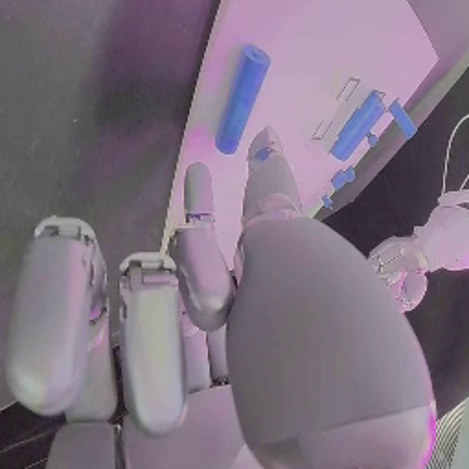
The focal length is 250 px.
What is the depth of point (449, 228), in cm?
33.1
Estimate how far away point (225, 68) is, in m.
0.107
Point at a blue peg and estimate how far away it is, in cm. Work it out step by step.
Location: (243, 100)
Edge pixels: (224, 153), (259, 49)
Size in the image = √((259 - 224)² + (153 - 49)²) = 110 px
Real size ≈ 4.8 cm
Distance from the camera = focal length × real size / size in the image = 250 × 4.8 / 110 = 10.9 cm
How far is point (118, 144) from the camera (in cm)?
10.5
